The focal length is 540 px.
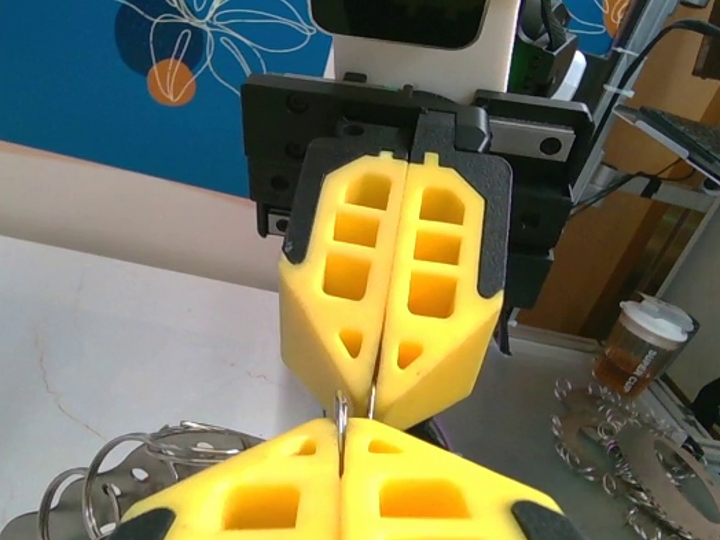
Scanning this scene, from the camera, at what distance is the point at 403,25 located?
0.436 ft

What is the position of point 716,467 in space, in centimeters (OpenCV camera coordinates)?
(48.0, 26.6, 75.7)

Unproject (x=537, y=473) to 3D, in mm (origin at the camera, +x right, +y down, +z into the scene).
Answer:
(205, 235, 643)

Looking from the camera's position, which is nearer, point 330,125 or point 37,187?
point 330,125

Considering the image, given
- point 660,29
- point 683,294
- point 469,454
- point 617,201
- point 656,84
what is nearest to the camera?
point 469,454

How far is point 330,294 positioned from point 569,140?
0.088 meters

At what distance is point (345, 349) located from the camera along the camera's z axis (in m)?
0.113

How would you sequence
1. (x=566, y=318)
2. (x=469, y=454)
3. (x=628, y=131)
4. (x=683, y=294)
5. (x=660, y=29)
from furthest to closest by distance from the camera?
(x=683, y=294)
(x=566, y=318)
(x=628, y=131)
(x=660, y=29)
(x=469, y=454)

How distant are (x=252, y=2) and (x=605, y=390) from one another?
2.425ft

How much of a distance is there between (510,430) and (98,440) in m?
0.478

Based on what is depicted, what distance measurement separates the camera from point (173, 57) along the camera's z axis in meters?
0.663

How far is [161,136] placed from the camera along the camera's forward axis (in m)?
0.709

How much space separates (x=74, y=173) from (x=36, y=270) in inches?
5.56

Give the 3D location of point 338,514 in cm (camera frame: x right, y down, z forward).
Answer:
(-0.3, 2.9, 6.6)

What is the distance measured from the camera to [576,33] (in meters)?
0.702

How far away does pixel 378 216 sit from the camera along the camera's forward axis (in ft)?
0.422

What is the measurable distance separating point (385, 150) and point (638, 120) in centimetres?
65.5

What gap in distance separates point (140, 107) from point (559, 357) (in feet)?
2.413

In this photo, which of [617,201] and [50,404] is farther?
[617,201]

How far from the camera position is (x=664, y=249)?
1120 millimetres

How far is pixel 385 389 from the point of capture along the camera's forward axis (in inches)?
4.24

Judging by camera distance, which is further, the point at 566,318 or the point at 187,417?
the point at 566,318

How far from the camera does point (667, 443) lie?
29.58 inches
